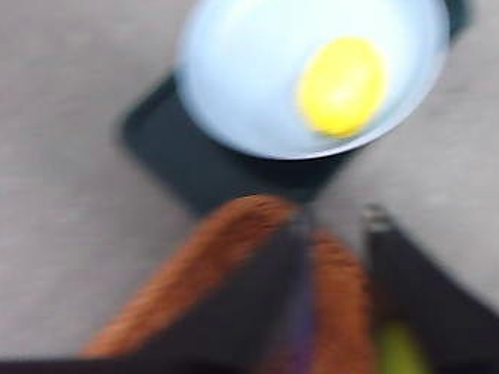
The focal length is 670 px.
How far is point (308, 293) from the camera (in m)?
0.12
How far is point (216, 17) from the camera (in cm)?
54.1
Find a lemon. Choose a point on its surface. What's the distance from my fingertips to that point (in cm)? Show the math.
Where the fingertips would meet: at (343, 253), depth ≈ 12.3 cm
Lemon: at (342, 85), depth ≈ 45.6 cm
Forward = object depth - fingertip depth = 45.6 - 12.3 = 33.3 cm
Right of the fingertips ≈ 0.2 cm
Down from the fingertips ≈ -3.5 cm
Total distance = √(forward² + right² + down²) = √(33.3² + 0.2² + (-3.5)²) = 33.5 cm
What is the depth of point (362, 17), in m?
0.53
